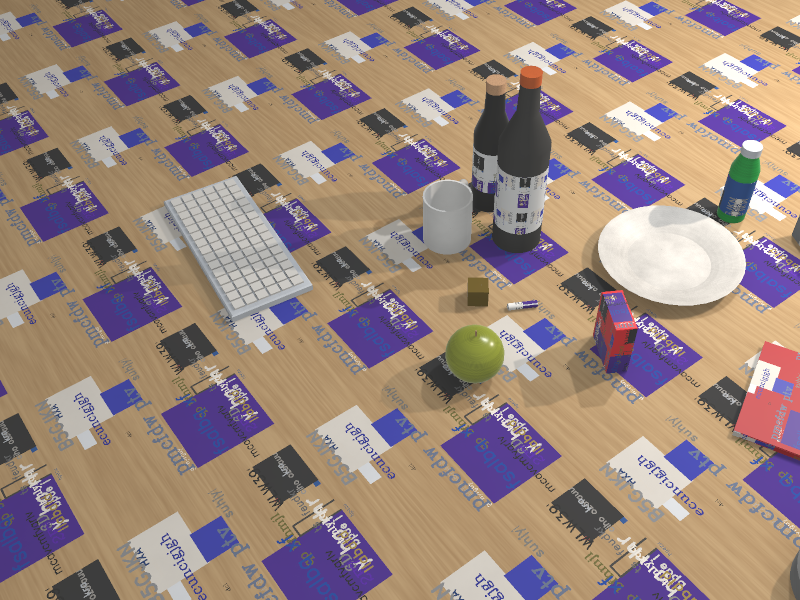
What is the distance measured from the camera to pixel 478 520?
108.5cm

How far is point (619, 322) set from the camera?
1177 mm

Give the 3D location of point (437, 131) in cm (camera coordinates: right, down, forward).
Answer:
(6.8, -30.4, 162.2)

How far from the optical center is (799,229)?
1.389 metres

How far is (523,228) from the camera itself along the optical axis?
136.3 cm

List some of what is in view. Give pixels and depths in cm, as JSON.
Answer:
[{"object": "box", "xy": [614, 331], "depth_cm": 117.5}, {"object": "mug", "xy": [447, 224], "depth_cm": 135.7}]

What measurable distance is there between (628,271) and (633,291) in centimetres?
5.6

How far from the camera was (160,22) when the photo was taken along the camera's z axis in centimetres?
191.0

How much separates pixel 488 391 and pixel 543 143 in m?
0.357

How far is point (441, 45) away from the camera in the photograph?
1.821 metres

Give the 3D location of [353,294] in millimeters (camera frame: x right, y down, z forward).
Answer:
(-70, -8, 1349)

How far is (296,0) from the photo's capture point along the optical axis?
1961mm

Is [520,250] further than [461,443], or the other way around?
[520,250]

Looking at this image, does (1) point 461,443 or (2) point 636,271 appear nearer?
(1) point 461,443

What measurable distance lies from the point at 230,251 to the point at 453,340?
40.9cm

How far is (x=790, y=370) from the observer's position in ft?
3.998

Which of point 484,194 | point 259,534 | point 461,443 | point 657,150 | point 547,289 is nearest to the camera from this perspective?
point 259,534

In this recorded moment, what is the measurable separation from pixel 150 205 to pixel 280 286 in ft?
1.047
